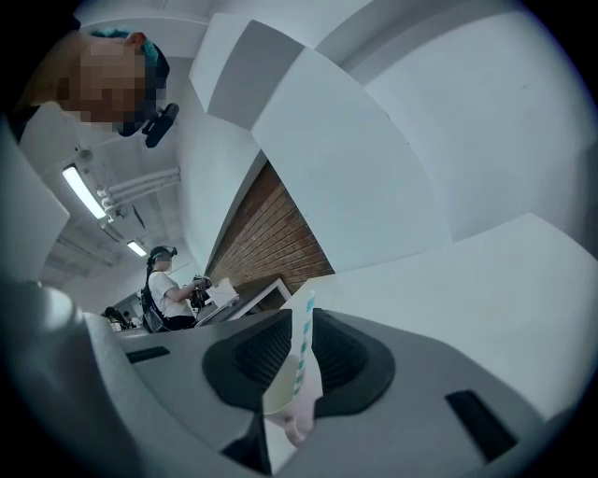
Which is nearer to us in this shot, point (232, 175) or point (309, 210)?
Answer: Point (309, 210)
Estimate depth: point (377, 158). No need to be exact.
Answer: 0.30 m
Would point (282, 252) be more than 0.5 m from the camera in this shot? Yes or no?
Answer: Yes
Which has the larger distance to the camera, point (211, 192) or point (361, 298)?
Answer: Point (211, 192)
